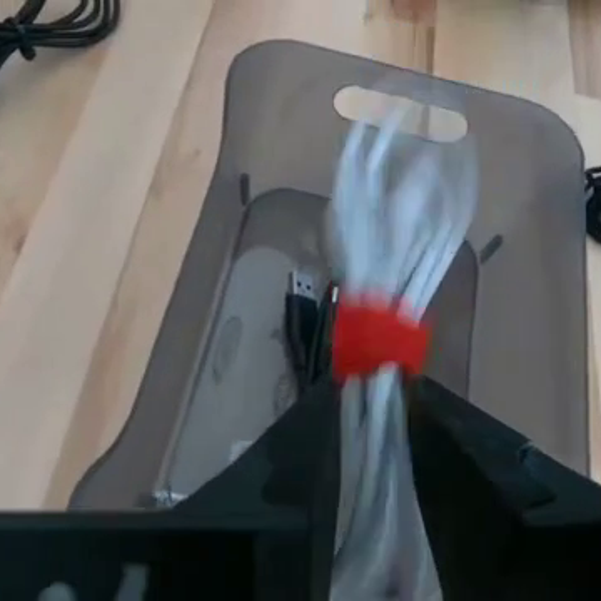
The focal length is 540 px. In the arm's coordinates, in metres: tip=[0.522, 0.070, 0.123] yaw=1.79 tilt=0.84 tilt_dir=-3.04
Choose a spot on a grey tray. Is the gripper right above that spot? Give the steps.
Grey tray: pixel (508, 356)
Where the gripper would land: (383, 396)
Offset right in the image ≈ 0.090 m
Offset up in the image ≈ 0.062 m
Image right, in the arm's axes = (cos(yaw), sin(yaw)) = (cos(1.79), sin(1.79)) = (-0.217, 0.976)
Image up, in the arm's axes = (-sin(yaw), cos(yaw)) = (-0.976, -0.217)
Move = offset right × image right + offset up × image up = 0.090 × (-0.217, 0.976) + 0.062 × (-0.976, -0.217) = (-0.080, 0.074) m
Goal = tip + move = (0.522, 0.070) + (-0.080, 0.074) = (0.442, 0.144) m
Distance to move = √((-0.080)² + 0.074²) = 0.109 m
Lined up (within 0.02 m)? 0.109 ≥ 0.02, so no
